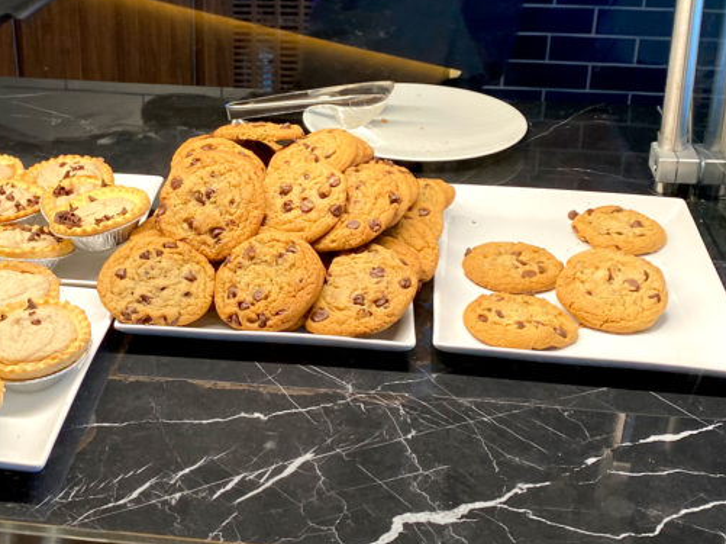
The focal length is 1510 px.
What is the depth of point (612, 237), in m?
1.142
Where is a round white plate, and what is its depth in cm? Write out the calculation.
Position in the image: (432, 125)
Edges: (305, 122), (528, 125)
Span in pixels = √((528 − 305)² + (125 − 122)²) = 223 px
Physical span ≈ 20.1 cm
Distance = focal length × physical span / span in pixels = 1510 × 20.1 / 223 = 136.1 cm
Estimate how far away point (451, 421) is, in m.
0.986
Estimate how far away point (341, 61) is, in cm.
216.3
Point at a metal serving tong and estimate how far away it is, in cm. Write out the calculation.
Position in the image: (320, 97)
Edges: (228, 109), (386, 99)
Span in pixels = √((386 − 228)² + (109 − 99)²) = 158 px
Physical span ≈ 14.2 cm
Distance = focal length × physical span / span in pixels = 1510 × 14.2 / 158 = 135.7 cm
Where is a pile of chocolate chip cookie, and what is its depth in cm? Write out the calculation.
Position in the image: (280, 235)
Edges: (113, 253), (439, 221)
Span in pixels = √((439 − 113)² + (253 − 221)²) = 328 px
Physical span ≈ 23.7 cm
Distance = focal length × physical span / span in pixels = 1510 × 23.7 / 328 = 109.1 cm
